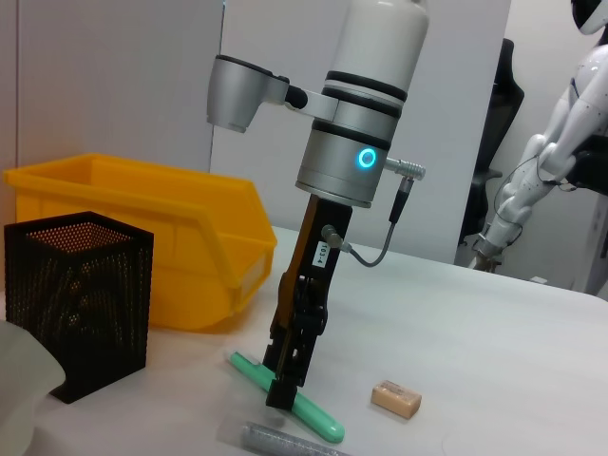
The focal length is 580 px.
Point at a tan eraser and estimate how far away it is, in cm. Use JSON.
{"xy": [395, 399], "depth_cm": 43.4}
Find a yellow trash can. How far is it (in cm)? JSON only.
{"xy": [190, 256], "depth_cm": 48.9}
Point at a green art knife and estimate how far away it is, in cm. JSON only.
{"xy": [318, 419], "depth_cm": 40.2}
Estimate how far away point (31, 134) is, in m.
0.55
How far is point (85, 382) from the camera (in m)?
0.41
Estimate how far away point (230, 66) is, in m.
0.34
